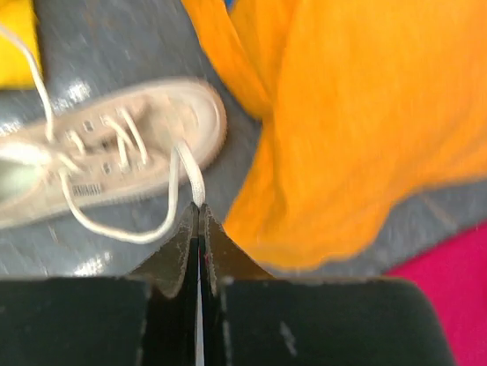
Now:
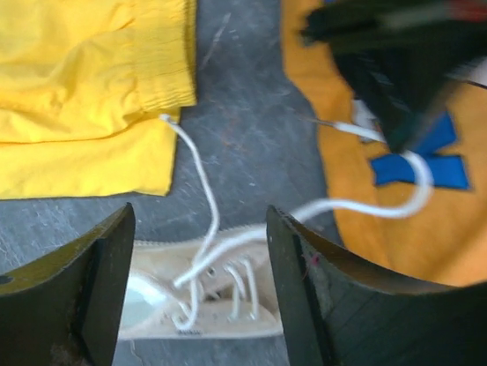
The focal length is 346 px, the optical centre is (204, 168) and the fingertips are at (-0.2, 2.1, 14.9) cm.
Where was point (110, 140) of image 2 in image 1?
out of view
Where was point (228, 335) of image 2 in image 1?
[131, 190]
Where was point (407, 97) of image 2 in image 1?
out of view
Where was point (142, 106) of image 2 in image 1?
out of view
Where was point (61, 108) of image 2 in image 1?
out of view
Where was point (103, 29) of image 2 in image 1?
out of view
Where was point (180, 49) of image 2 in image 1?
out of view
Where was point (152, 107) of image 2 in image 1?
out of view
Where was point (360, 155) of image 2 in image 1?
out of view
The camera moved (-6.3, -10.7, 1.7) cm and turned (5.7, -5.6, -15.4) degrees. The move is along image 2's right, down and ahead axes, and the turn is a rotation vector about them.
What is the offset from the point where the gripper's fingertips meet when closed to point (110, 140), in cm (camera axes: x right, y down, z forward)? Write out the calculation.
Match in image 1: out of view, so can't triangulate
Depth ~ 31.9 cm
Right of the camera = (x - centre x) * depth / focal length = (110 - 204) * 31.9 / 346 = -8.7 cm
Down from the camera = (y - centre y) * depth / focal length = (140 - 168) * 31.9 / 346 = -2.6 cm
Offset = (right, down, depth) - fingertips = (-8.7, -2.6, 31.9) - (-0.2, 2.1, 14.9) = (-8.5, -4.7, 17.0) cm
If I closed now, would that point be between the fingertips? no
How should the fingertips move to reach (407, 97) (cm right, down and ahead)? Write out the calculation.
Match in image 1: out of view, so can't triangulate
Depth ~ 17.3 cm
Right of the camera ~ 10.3 cm
Down from the camera ~ -3.6 cm
Offset = (right, down, depth) - fingertips = (10.3, -3.6, 17.3) - (-0.2, 2.1, 14.9) = (10.5, -5.7, 2.4) cm
If I closed now, would that point be between the fingertips? no
